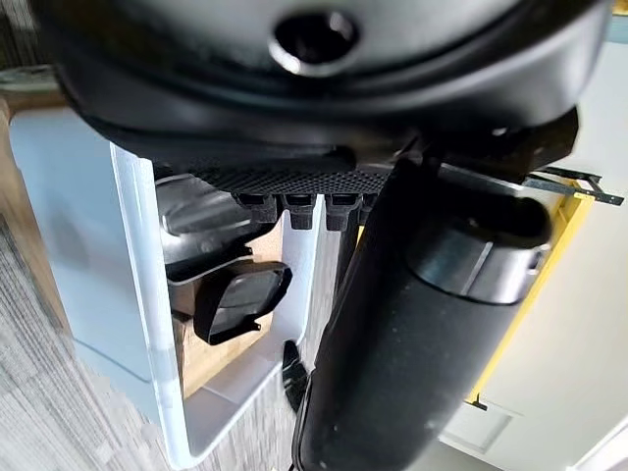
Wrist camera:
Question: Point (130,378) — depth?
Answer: roughly 464 millimetres

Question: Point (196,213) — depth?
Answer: roughly 424 millimetres

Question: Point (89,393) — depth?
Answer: roughly 760 millimetres

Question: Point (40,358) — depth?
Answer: roughly 637 millimetres

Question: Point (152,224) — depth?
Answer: roughly 304 millimetres

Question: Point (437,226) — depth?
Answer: roughly 52 millimetres

